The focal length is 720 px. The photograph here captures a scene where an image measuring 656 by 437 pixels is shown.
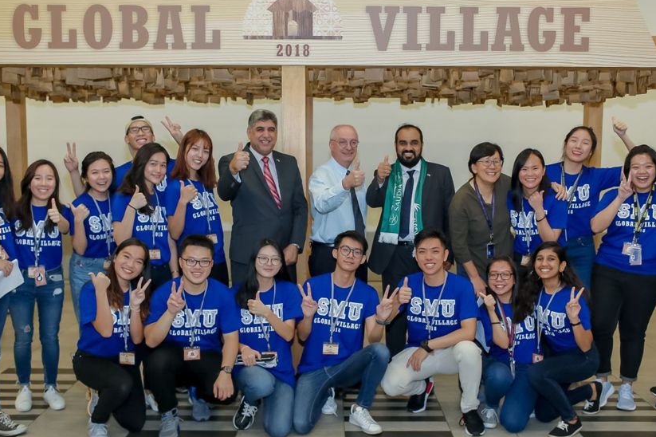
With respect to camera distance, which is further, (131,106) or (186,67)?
(131,106)

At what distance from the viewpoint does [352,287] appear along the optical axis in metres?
4.21

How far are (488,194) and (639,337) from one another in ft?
4.17

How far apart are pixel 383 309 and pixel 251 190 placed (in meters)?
1.22

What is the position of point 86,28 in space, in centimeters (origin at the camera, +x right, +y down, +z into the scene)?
(-153, -120, 462)

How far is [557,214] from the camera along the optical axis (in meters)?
4.51

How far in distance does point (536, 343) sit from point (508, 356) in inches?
6.9

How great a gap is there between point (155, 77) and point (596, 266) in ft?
13.1

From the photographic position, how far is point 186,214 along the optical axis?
4544 millimetres

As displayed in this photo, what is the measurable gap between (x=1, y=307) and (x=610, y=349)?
3.62 meters

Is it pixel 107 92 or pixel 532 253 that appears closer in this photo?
pixel 532 253

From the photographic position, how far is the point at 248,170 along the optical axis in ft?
15.4

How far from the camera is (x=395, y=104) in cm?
1012

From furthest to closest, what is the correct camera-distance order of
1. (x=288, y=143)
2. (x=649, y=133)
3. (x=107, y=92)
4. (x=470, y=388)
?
(x=649, y=133) → (x=107, y=92) → (x=288, y=143) → (x=470, y=388)

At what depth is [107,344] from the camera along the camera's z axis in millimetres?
3998

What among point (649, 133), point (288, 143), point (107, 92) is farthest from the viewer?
point (649, 133)

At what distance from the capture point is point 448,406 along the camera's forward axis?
14.8 ft

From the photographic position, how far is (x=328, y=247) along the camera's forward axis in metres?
4.81

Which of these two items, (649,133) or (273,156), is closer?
(273,156)

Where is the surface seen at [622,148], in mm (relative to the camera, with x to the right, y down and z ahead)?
(4021, -953, 9832)

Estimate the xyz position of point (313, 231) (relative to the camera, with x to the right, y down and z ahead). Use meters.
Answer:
(-0.10, 0.09, 4.87)

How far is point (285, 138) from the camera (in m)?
4.78

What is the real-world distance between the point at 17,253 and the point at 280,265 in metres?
1.56
